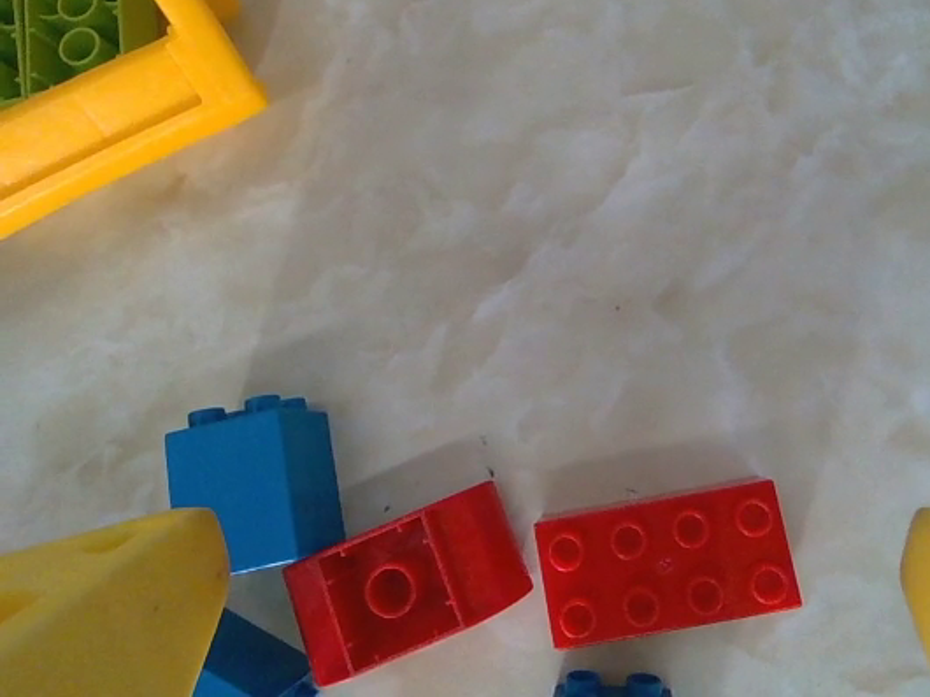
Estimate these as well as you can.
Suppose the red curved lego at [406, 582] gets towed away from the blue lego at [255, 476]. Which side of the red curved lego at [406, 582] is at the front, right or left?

Right

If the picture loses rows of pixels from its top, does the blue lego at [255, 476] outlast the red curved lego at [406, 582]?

No

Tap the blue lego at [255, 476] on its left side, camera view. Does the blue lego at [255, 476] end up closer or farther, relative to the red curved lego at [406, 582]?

Closer

